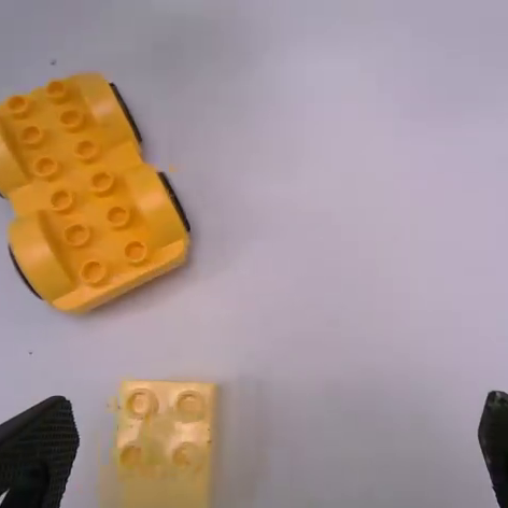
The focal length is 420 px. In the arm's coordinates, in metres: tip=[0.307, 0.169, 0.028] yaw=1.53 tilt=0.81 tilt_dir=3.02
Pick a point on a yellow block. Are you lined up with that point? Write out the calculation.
Yellow block: at (163, 446)
Going straight down, the gripper lands at: (264, 418)
Offset right in the picture ≈ -0.033 m
Offset up in the picture ≈ -0.008 m
Picture right, in the arm's axes = (cos(yaw), sin(yaw)) = (cos(1.53), sin(1.53)) = (0.041, 0.999)
Picture up, in the arm's axes = (-sin(yaw), cos(yaw)) = (-0.999, 0.041)
Move = offset right · picture right + offset up · picture up = -0.033 · (0.041, 0.999) + (-0.008) · (-0.999, 0.041) = (0.007, -0.033) m
New position = tip + move = (0.307, 0.169) + (0.007, -0.033) = (0.314, 0.136) m
Distance to move = √(0.007² + (-0.033)²) = 0.034 m
Lined up (within 0.02 m)? 0.034 ≥ 0.02, so no
